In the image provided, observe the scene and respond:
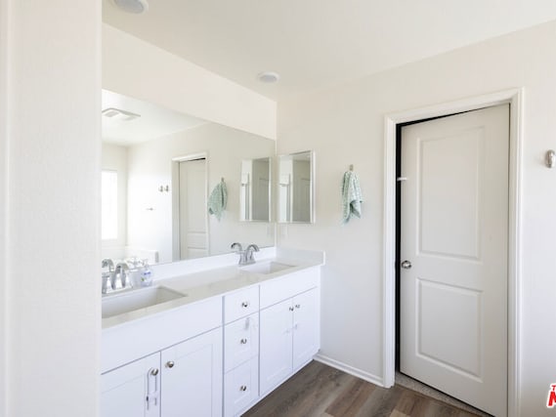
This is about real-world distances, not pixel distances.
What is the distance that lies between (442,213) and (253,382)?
1.69 metres

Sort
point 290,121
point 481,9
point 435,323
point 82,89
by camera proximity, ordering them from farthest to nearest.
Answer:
1. point 290,121
2. point 435,323
3. point 481,9
4. point 82,89

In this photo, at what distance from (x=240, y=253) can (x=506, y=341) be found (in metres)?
1.88

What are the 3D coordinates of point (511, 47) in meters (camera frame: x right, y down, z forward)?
(1.33, -0.92, 1.64)

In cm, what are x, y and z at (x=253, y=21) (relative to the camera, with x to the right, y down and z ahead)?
(-13, -102, 159)

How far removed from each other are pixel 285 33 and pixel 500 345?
2.28 metres

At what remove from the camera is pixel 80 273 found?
2.34 ft

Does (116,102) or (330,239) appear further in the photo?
(330,239)

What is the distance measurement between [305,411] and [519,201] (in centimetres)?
181

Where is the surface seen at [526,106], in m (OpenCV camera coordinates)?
(1.39, -0.57, 1.60)

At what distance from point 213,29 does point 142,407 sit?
1.96 metres

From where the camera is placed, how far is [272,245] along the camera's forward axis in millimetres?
2739

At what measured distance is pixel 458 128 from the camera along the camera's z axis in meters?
1.92

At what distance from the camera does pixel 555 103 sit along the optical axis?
1525mm

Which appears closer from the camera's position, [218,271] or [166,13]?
[166,13]

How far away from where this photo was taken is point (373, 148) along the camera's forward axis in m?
2.15

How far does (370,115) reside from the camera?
217 centimetres

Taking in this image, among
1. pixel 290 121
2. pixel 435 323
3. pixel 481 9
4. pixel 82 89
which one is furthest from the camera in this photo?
pixel 290 121

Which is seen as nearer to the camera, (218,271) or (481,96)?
(481,96)

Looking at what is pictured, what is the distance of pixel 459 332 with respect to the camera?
6.37 ft

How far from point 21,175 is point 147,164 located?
53.8 inches

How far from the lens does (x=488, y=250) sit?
5.93 ft

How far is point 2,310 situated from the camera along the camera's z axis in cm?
59
